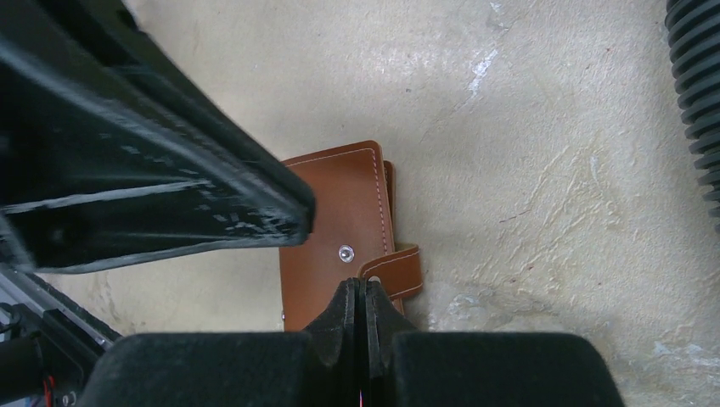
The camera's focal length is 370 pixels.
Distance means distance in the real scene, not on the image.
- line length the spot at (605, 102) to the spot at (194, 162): 15 cm
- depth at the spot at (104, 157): 10 cm
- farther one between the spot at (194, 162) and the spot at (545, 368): the spot at (194, 162)
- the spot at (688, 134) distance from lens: 11 cm
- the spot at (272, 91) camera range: 24 cm
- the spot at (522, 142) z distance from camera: 16 cm
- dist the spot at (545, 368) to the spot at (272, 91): 23 cm
